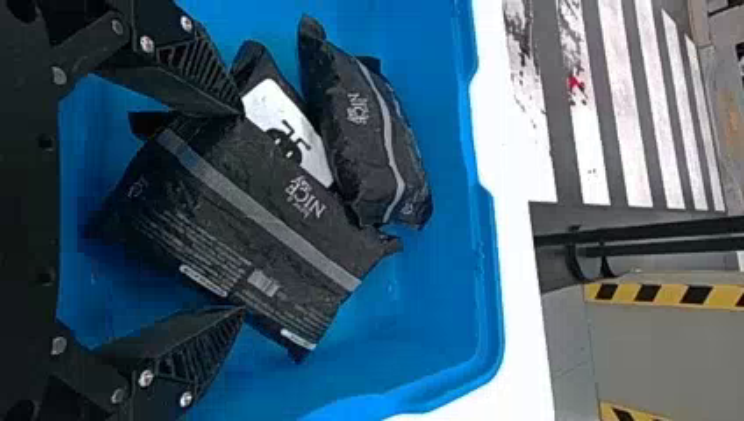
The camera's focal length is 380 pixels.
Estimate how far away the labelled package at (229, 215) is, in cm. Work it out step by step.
Real size ≈ 12.3 cm
Endpoints: (134, 158), (354, 290)
Size in the image = √((354 - 134)² + (290 - 158)²) = 257 px
Distance = focal length · real size / size in the image = 380 · 12.3 / 257 = 18.2 cm
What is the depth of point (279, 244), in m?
0.19
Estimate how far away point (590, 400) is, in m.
2.02
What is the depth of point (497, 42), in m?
0.43
